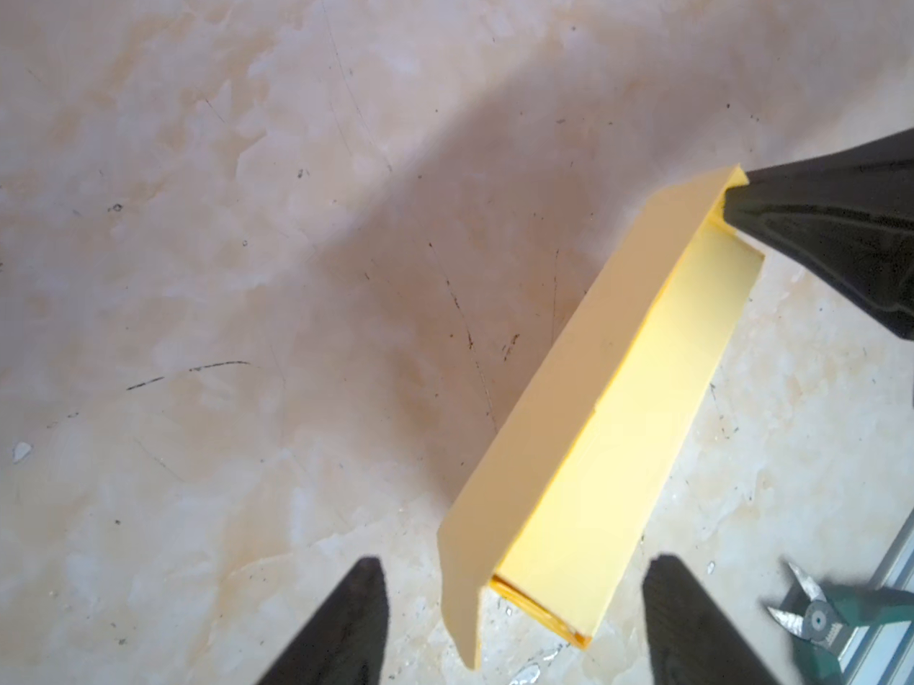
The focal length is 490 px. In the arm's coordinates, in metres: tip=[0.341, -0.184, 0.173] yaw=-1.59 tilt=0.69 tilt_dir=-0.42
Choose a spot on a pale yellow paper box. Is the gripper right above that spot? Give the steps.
Pale yellow paper box: pixel (543, 526)
Where the gripper would land: (415, 470)
Error right in the image: about 0.026 m
Error up in the image: about -0.002 m
Image right, in the arm's axes = (cos(yaw), sin(yaw)) = (cos(-1.59), sin(-1.59)) = (-0.019, -1.000)
Image up, in the arm's axes = (-sin(yaw), cos(yaw)) = (1.000, -0.019)
Move = error right * image right + error up * image up = 0.026 * (-0.019, -1.000) + (-0.002) * (1.000, -0.019) = (-0.002, -0.026) m
Goal = tip + move = (0.341, -0.184) + (-0.002, -0.026) = (0.339, -0.210) m
Distance to move = sqrt((-0.002)^2 + (-0.026)^2) = 0.026 m
Lined up (within 0.02 m)? 0.026 >= 0.02, so no
